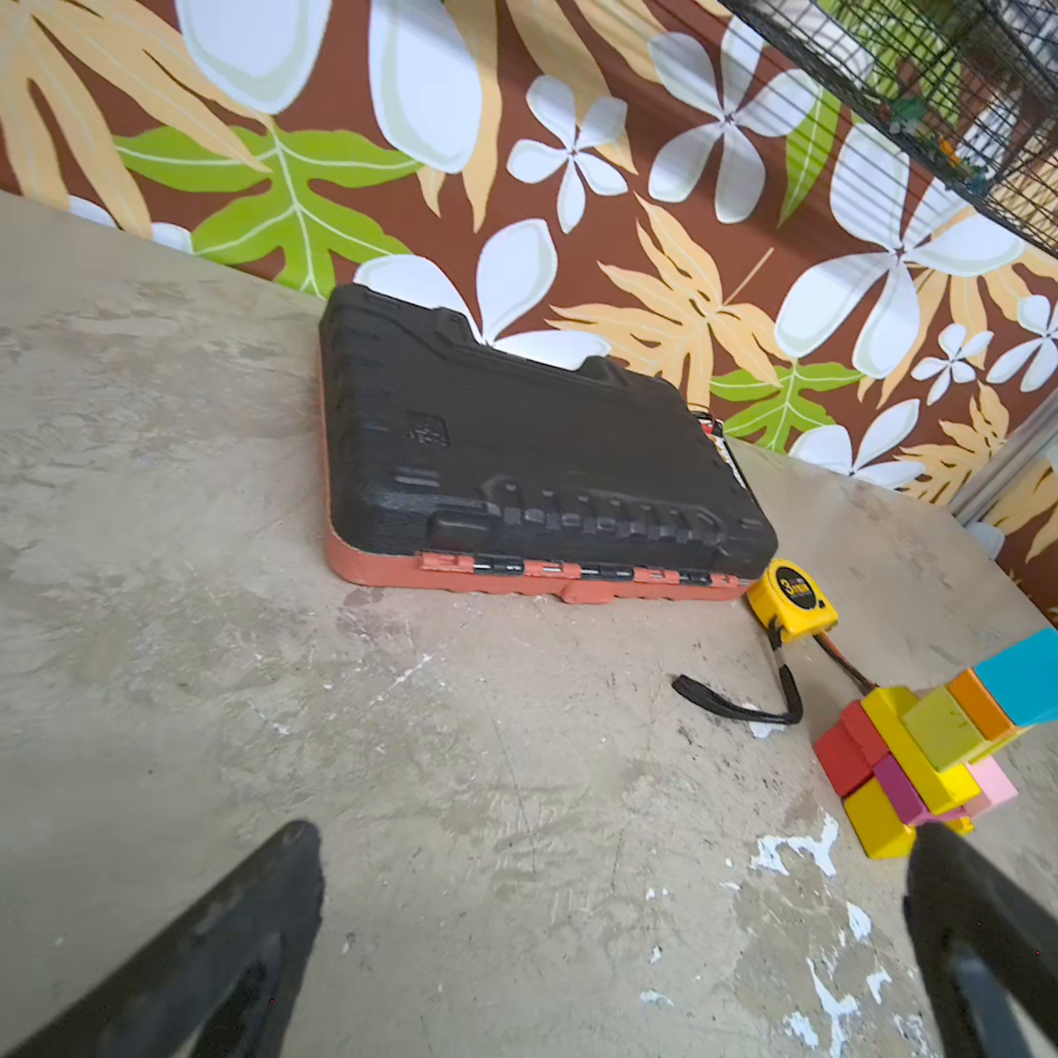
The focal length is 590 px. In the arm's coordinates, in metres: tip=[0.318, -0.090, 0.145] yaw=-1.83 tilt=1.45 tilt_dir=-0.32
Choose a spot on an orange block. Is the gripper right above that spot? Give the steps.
Orange block: at (967, 689)
Going straight down, the gripper lands: below the picture
Gap right in the picture ≈ 0.204 m
Gap up in the picture ≈ 0.137 m
Picture right, in the arm's axes = (cos(yaw), sin(yaw)) = (cos(-1.83), sin(-1.83)) = (-0.256, -0.967)
Picture up, in the arm's axes = (-sin(yaw), cos(yaw)) = (0.967, -0.256)
Move = gap right * picture right + gap up * picture up = 0.204 * (-0.256, -0.967) + 0.137 * (0.967, -0.256) = (0.080, -0.232) m
New position = tip + move = (0.318, -0.090) + (0.080, -0.232) = (0.398, -0.322) m
Length of the move = sqrt(0.080^2 + (-0.232)^2) = 0.245 m
Lined up (within 0.02 m)? 0.245 >= 0.02, so no
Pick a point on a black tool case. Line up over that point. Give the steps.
Black tool case: at (515, 475)
Going straight down, the gripper lands: below the picture
Gap right in the picture ≈ -0.017 m
Gap up in the picture ≈ 0.206 m
Picture right, in the arm's axes = (cos(yaw), sin(yaw)) = (cos(-1.83), sin(-1.83)) = (-0.256, -0.967)
Picture up, in the arm's axes = (-sin(yaw), cos(yaw)) = (0.967, -0.256)
Move = gap right * picture right + gap up * picture up = -0.017 * (-0.256, -0.967) + 0.206 * (0.967, -0.256) = (0.204, -0.036) m
New position = tip + move = (0.318, -0.090) + (0.204, -0.036) = (0.522, -0.126) m
Length of the move = sqrt(0.204^2 + (-0.036)^2) = 0.207 m
Lined up before the move (within 0.02 m)? 0.207 >= 0.02, so no
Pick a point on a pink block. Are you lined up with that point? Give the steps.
Pink block: at (903, 795)
Going straight down, the gripper lands: below the picture
Gap right in the picture ≈ 0.209 m
Gap up in the picture ≈ 0.122 m
Picture right, in the arm's axes = (cos(yaw), sin(yaw)) = (cos(-1.83), sin(-1.83)) = (-0.256, -0.967)
Picture up, in the arm's axes = (-sin(yaw), cos(yaw)) = (0.967, -0.256)
Move = gap right * picture right + gap up * picture up = 0.209 * (-0.256, -0.967) + 0.122 * (0.967, -0.256) = (0.064, -0.233) m
New position = tip + move = (0.318, -0.090) + (0.064, -0.233) = (0.382, -0.323) m
Length of the move = sqrt(0.064^2 + (-0.233)^2) = 0.242 m
Lined up (within 0.02 m)? 0.242 >= 0.02, so no
